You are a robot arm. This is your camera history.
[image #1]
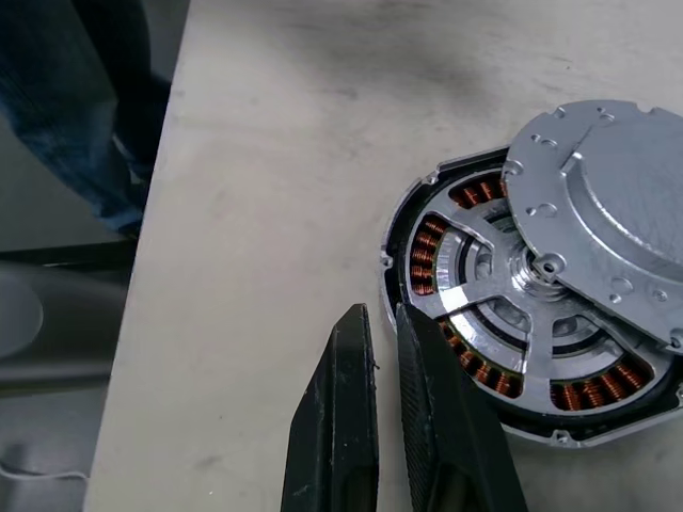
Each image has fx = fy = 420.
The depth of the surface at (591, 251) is 111 mm.
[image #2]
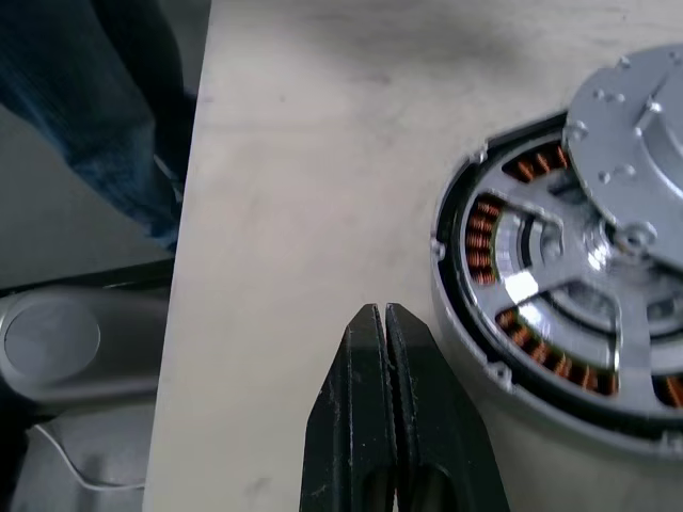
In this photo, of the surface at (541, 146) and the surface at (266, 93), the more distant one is the surface at (266, 93).
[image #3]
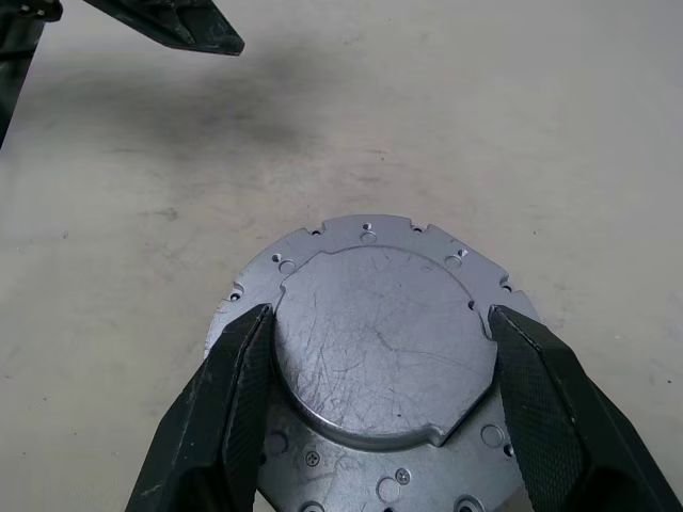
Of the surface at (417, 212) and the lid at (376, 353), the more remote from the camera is the surface at (417, 212).
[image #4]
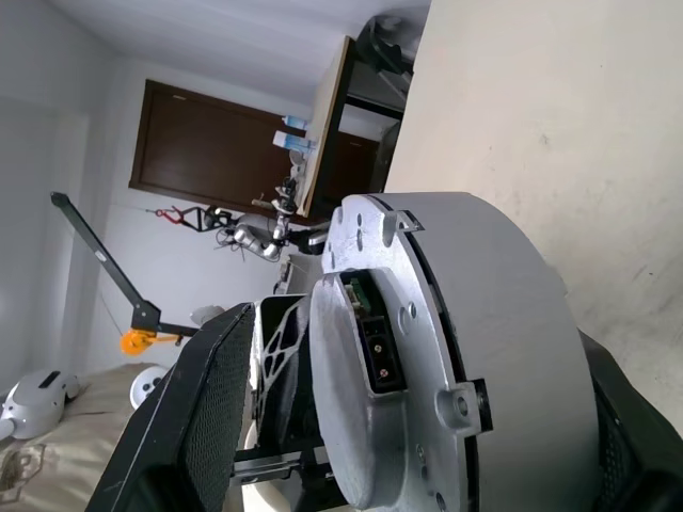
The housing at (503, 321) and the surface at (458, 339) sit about 8 mm from each other.
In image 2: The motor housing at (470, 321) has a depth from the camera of 107 mm.
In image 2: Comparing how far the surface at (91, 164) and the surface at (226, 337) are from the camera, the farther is the surface at (91, 164).
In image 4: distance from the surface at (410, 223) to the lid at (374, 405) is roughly 34 mm
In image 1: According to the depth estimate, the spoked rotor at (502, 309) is 119 mm from the camera.
